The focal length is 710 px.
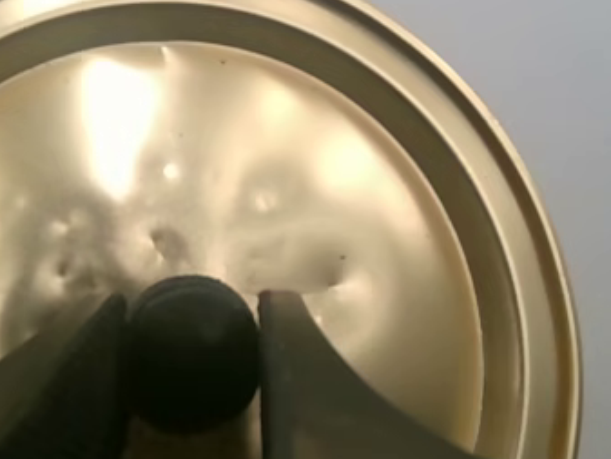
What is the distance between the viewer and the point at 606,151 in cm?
30.4

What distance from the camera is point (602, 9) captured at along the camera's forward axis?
0.315 meters

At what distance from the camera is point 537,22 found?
31.4 cm

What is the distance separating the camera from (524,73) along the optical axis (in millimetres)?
310

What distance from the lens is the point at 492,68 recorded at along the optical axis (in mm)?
309

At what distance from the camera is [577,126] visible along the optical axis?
30.6cm
